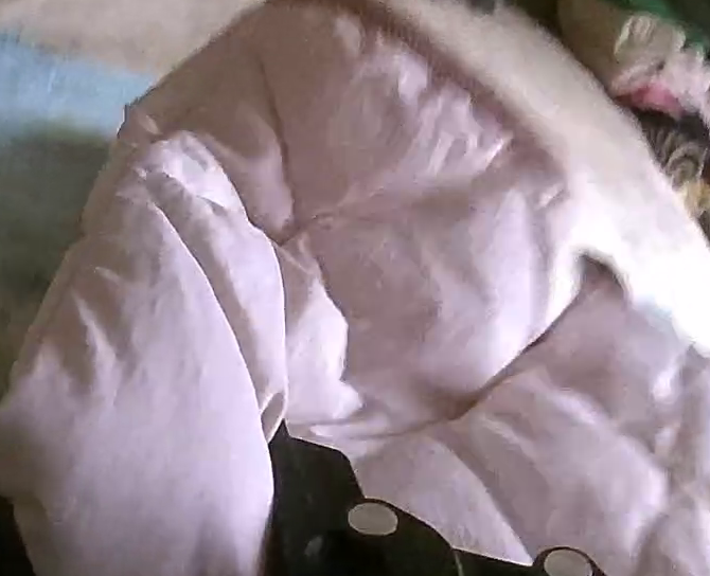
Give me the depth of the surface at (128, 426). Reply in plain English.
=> The surface at (128, 426) appears at a camera distance of 8.1 centimetres.
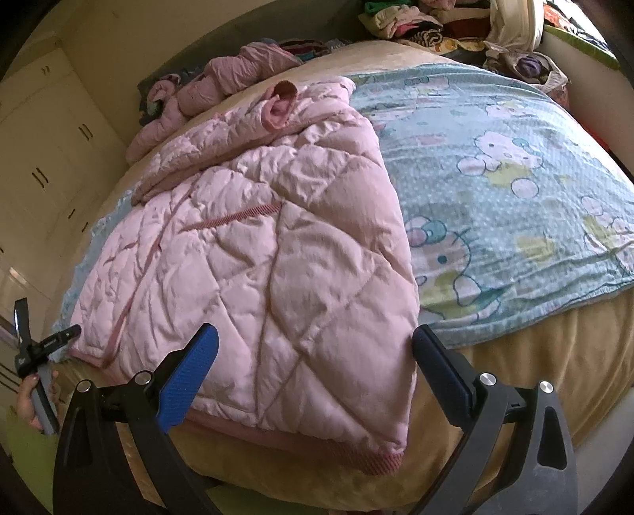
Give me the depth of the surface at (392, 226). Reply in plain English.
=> The surface at (392, 226) appears at a camera distance of 14.8 centimetres.
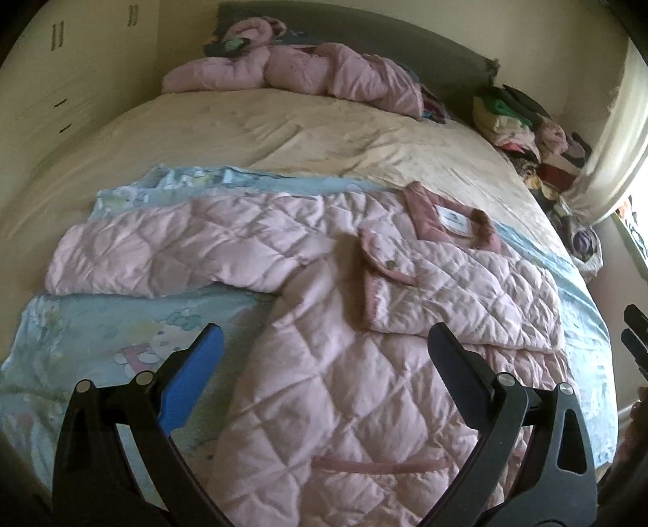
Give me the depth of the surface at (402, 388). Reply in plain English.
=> The surface at (402, 388) appears at a camera distance of 24.0 centimetres.
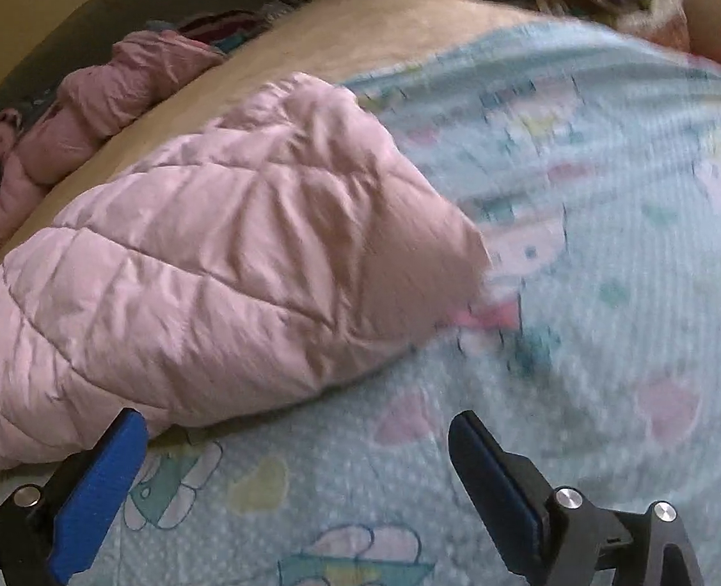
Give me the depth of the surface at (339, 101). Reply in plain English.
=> The surface at (339, 101) appears at a camera distance of 21.3 centimetres.
